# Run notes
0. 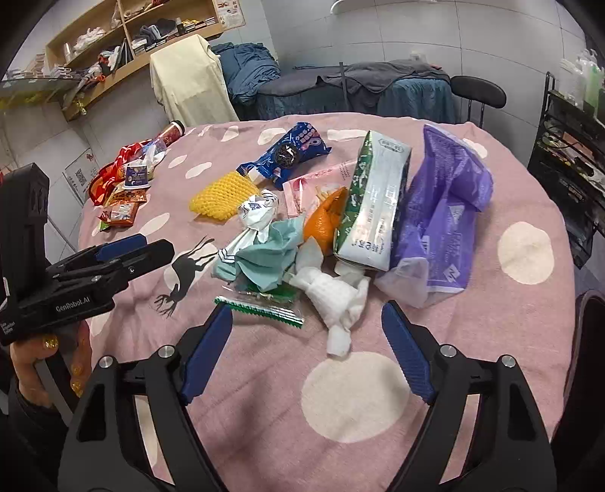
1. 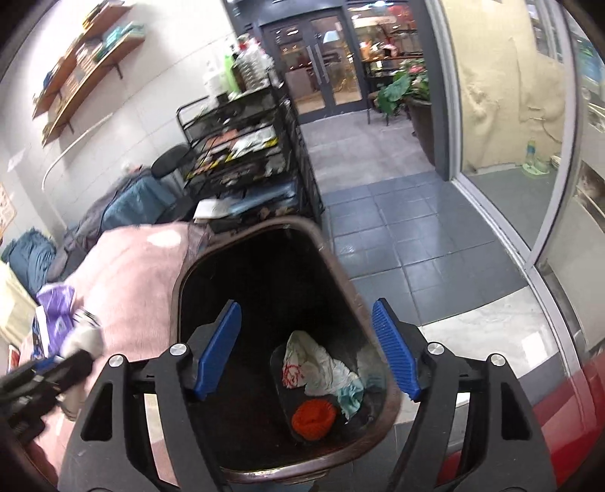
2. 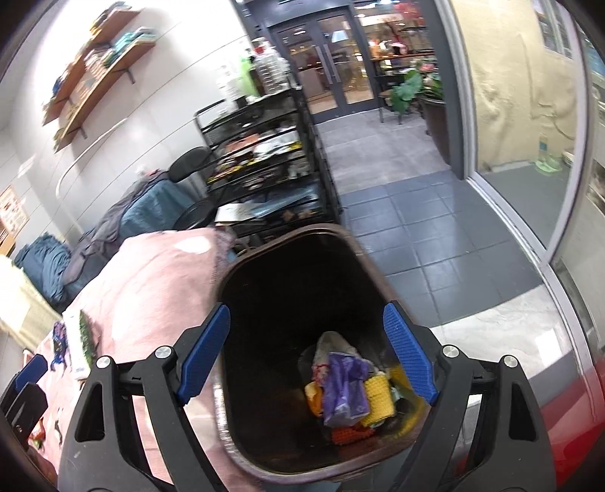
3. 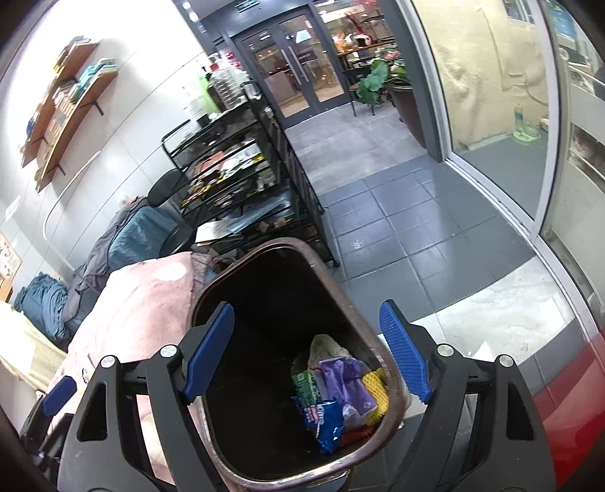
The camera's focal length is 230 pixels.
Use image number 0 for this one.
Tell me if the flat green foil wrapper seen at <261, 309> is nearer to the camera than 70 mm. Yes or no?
no
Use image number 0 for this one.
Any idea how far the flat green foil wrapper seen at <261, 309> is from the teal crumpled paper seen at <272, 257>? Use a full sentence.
The vector from the flat green foil wrapper seen at <261, 309> to the teal crumpled paper seen at <272, 257> has a length of 41 mm.
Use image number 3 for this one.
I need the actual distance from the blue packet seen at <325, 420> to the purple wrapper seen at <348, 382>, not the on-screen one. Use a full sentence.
The blue packet seen at <325, 420> and the purple wrapper seen at <348, 382> are 83 mm apart.
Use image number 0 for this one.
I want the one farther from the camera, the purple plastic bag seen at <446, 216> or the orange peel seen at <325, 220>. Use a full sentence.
Of the purple plastic bag seen at <446, 216> and the orange peel seen at <325, 220>, the more remote from the camera is the orange peel.
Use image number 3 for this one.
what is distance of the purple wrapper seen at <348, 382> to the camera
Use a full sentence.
The purple wrapper seen at <348, 382> appears at a camera distance of 361 mm.
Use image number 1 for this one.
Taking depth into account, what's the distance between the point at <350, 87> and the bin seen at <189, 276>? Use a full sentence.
Measured in 3D, the distance from the point at <350, 87> to the bin seen at <189, 276> is 4299 mm.
